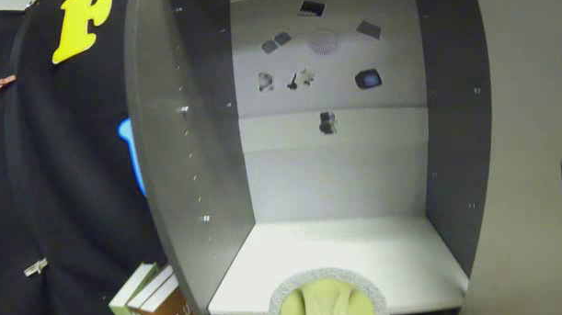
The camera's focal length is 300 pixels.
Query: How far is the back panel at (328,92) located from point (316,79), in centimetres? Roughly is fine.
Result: Approximately 4 cm.
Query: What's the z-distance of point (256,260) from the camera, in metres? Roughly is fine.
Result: Approximately 0.45 m.
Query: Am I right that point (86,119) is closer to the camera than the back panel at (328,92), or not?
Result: No.
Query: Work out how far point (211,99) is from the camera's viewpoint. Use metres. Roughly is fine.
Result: Approximately 0.44 m.
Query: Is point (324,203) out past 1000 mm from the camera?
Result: No.
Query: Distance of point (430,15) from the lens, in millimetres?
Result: Approximately 401 mm.
